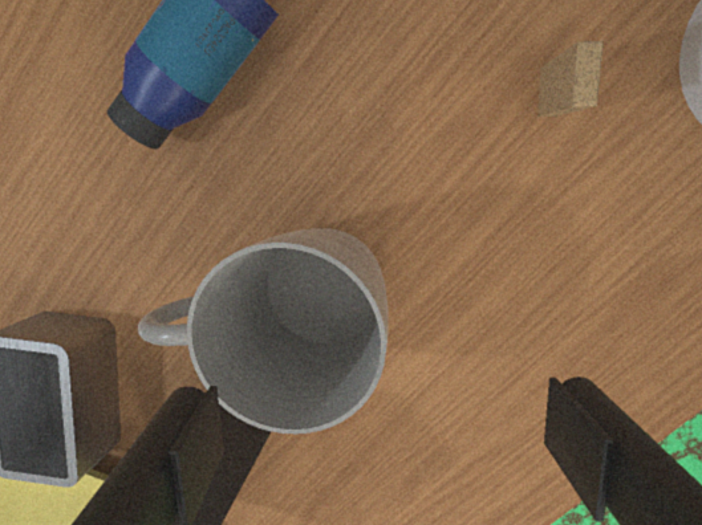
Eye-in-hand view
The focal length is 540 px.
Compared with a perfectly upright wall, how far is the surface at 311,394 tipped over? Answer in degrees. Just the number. 3
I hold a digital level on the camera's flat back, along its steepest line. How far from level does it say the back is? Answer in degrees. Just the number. 14
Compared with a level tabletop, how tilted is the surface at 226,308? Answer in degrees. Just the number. 86
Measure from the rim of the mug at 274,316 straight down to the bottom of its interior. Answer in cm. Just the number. 9.3
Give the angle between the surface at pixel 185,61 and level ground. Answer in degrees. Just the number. 24
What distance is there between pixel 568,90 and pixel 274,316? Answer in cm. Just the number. 19.1
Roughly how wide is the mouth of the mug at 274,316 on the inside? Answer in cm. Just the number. 8.0
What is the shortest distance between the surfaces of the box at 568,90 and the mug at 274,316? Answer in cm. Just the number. 10.7
